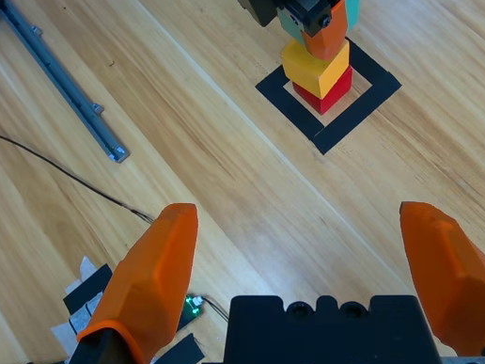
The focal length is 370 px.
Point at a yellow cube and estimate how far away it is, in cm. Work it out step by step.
Position in the image: (317, 74)
Edge pixels: (284, 68), (346, 69)
Span in the image = √((346 - 284)² + (69 - 68)²) = 62 px
Actual span ≈ 5.2 cm
Distance = focal length × actual span / span in the image = 370 × 5.2 / 62 = 31.0 cm
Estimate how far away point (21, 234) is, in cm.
37.9
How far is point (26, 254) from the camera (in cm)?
37.4
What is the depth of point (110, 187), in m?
0.38
